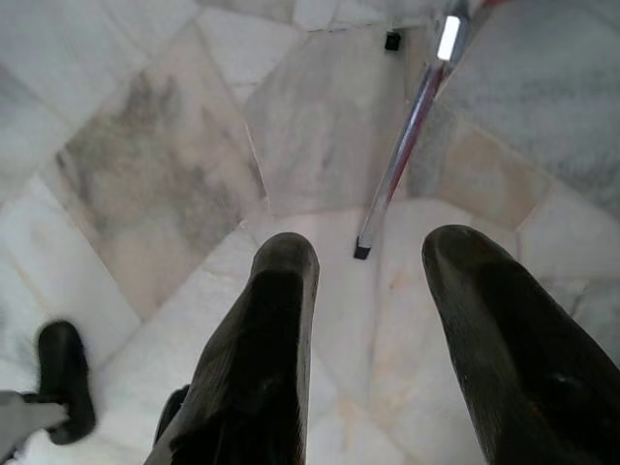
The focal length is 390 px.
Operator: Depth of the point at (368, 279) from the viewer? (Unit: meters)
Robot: Roughly 0.664 m.
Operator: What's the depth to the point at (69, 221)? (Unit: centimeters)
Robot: Somewhere near 65.8 cm.
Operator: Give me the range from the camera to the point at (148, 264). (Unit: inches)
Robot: Approximately 25.9 in.
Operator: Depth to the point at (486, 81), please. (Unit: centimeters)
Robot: About 67.9 cm from the camera.
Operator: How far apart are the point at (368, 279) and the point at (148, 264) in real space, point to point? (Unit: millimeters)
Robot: About 370 mm.
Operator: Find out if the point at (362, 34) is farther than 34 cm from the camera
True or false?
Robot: true
